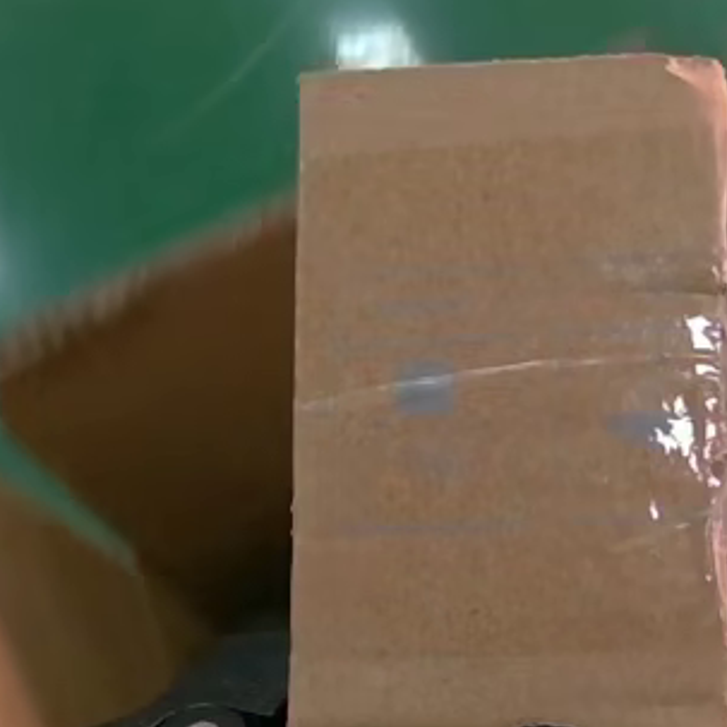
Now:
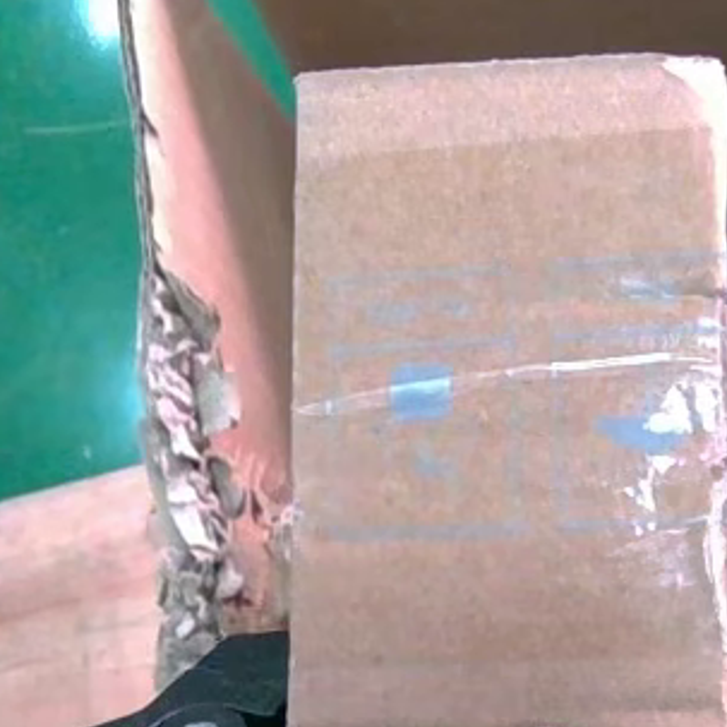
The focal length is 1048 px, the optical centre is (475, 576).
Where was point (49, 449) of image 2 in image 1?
out of view
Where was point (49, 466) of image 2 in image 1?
out of view
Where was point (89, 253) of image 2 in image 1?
out of view
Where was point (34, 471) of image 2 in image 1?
out of view
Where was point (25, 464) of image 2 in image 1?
out of view
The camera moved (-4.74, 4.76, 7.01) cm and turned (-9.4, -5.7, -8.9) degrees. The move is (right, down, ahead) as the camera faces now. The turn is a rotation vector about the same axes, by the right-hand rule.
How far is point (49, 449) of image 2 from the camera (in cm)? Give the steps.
Match in image 1: out of view, so can't triangulate
Depth: about 130.7 cm
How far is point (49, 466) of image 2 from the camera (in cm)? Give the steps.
Match in image 1: out of view, so can't triangulate
Depth: about 130.4 cm
